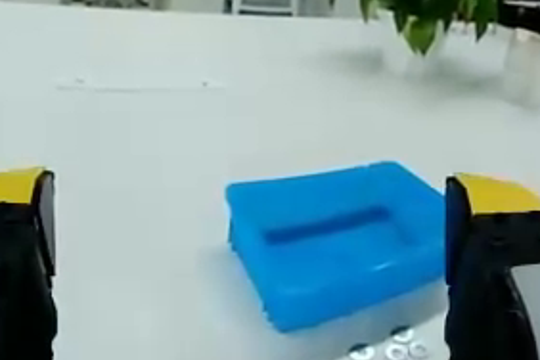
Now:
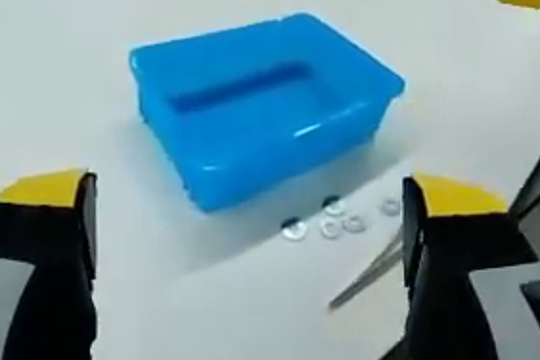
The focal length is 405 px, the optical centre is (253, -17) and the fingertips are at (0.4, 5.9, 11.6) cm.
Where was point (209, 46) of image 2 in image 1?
[300, 187]
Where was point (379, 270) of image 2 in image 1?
out of view
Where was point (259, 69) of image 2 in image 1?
[345, 210]
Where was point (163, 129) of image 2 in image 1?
[250, 257]
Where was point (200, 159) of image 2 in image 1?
[281, 285]
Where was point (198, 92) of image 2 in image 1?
[287, 228]
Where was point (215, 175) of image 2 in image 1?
[293, 299]
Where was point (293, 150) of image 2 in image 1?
[368, 283]
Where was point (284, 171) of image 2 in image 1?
[358, 301]
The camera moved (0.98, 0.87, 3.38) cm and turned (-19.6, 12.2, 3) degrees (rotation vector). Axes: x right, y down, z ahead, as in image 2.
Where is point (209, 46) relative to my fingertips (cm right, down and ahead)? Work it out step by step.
Same point in image 1: (300, 187)
Lens distortion: too large to triangulate
Depth ≈ 30.5 cm
Right of the camera = (x - centre x) * depth / focal length = (209 - 253) * 30.5 / 405 = -3.3 cm
Down from the camera = (y - centre y) * depth / focal length = (46 - (-17)) * 30.5 / 405 = 4.7 cm
From the fingertips = (right, down, depth) - fingertips = (-3.3, 4.7, 30.5) - (0.4, 5.9, 11.6) = (-3.7, -1.2, 18.9) cm
If I closed now, would that point be between the fingertips? no
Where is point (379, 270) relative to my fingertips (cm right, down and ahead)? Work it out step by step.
Same point in image 1: out of view, so can't triangulate
Depth ≈ 18.4 cm
Right of the camera ≈ 7.3 cm
Down from the camera ≈ 16.7 cm
From the fingertips = (right, down, depth) - fingertips = (7.3, 16.7, 18.4) - (0.4, 5.9, 11.6) = (6.9, 10.8, 6.8) cm
If I closed now, would that point be between the fingertips? no
